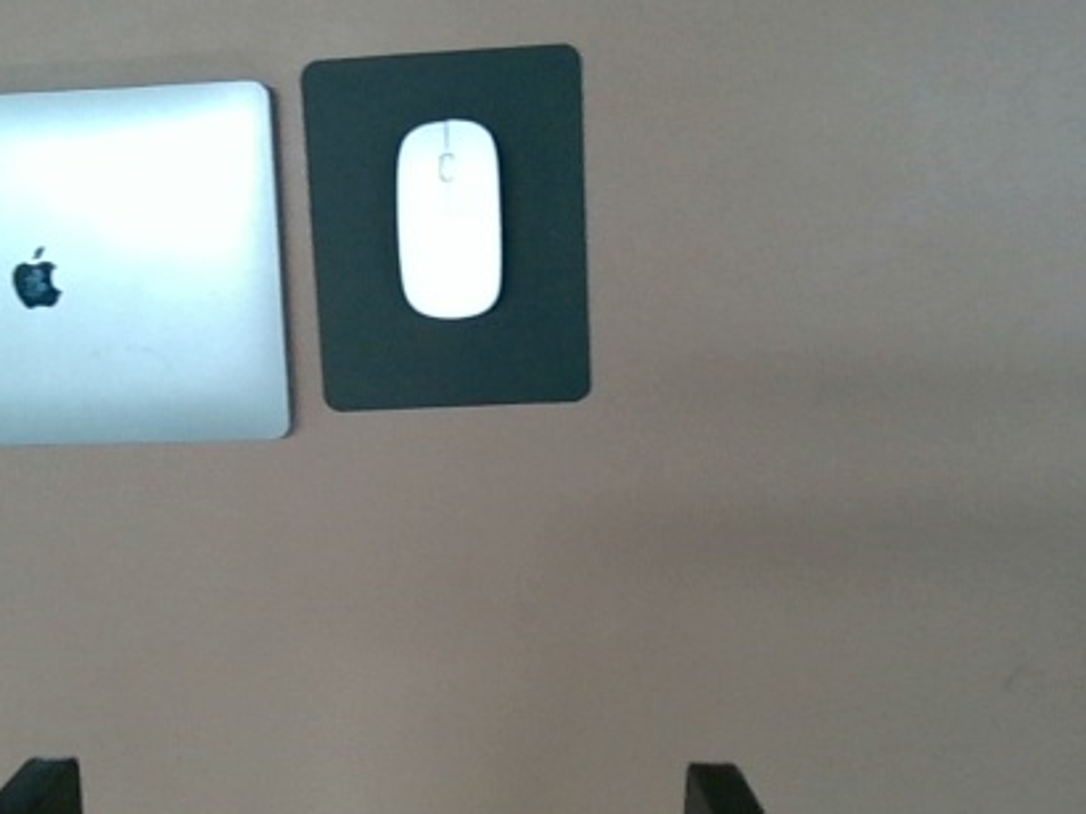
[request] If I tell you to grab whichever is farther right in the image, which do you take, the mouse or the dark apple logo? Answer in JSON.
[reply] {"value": "the mouse"}
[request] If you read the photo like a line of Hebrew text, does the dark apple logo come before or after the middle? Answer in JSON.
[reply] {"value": "after"}
